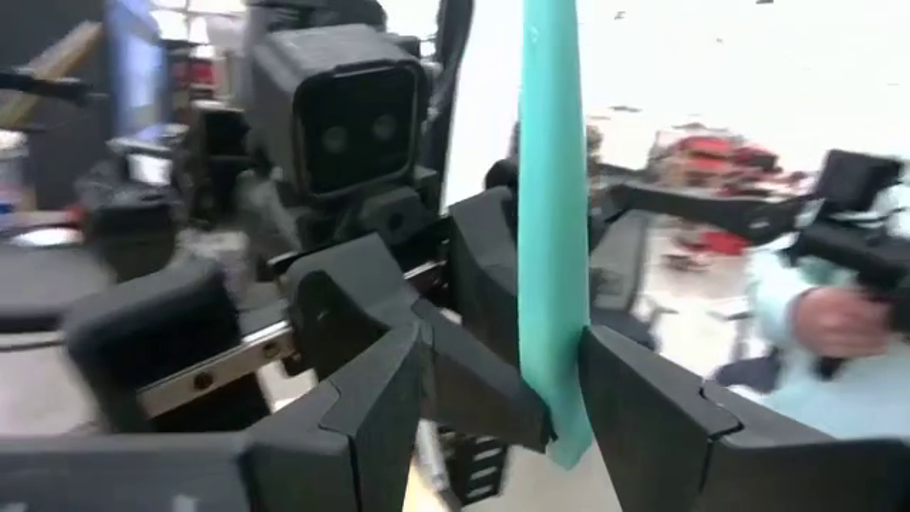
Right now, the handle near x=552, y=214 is 3.4 centimetres from the gripper tips.
